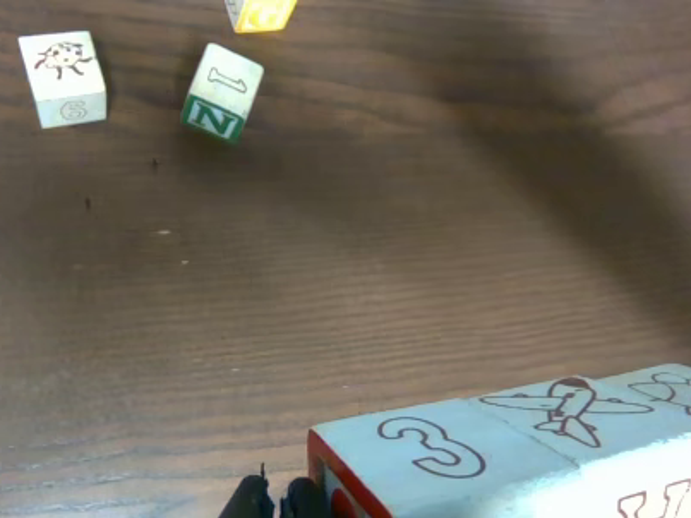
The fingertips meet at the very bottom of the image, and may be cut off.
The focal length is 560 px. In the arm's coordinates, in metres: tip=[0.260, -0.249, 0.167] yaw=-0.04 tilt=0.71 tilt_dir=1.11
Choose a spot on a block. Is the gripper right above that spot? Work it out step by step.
Block: at (60, 54)
Going straight down, the gripper lands at: (151, 447)
Error right in the image: about -0.052 m
Error up in the image: about 0.169 m
Image right, in the arm's axes = (cos(yaw), sin(yaw)) = (cos(-0.04), sin(-0.04)) = (0.999, -0.040)
Image up, in the arm's axes = (-sin(yaw), cos(yaw)) = (0.040, 0.999)
Move = error right * image right + error up * image up = -0.052 * (0.999, -0.040) + 0.169 * (0.040, 0.999) = (-0.045, 0.171) m
Goal = tip + move = (0.260, -0.249) + (-0.045, 0.171) = (0.215, -0.078) m
Distance to move = sqrt((-0.045)^2 + 0.171^2) = 0.177 m
Lined up (within 0.02 m)? 0.177 >= 0.02, so no
